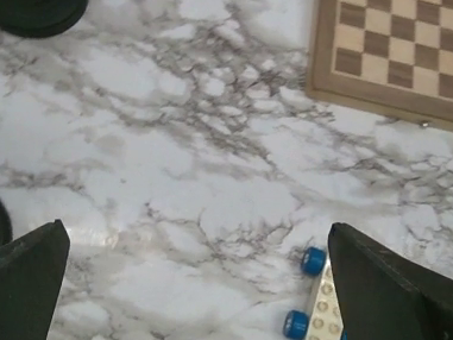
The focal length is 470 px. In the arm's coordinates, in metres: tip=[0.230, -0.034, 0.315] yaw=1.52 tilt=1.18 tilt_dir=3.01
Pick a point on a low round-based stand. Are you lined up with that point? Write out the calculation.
Low round-based stand: at (38, 2)
Where the gripper would land, going straight down: (153, 287)
Error right in the image: about -0.127 m
Error up in the image: about 0.280 m
Image right, in the arm's axes = (cos(yaw), sin(yaw)) = (cos(1.52), sin(1.52)) = (0.051, 0.999)
Image up, in the arm's axes = (-sin(yaw), cos(yaw)) = (-0.999, 0.051)
Move = error right * image right + error up * image up = -0.127 * (0.051, 0.999) + 0.280 * (-0.999, 0.051) = (-0.286, -0.113) m
New position = tip + move = (0.230, -0.034) + (-0.286, -0.113) = (-0.056, -0.147) m
Length of the move = sqrt((-0.286)^2 + (-0.113)^2) = 0.308 m
Lined up (within 0.02 m)? 0.308 >= 0.02, so no
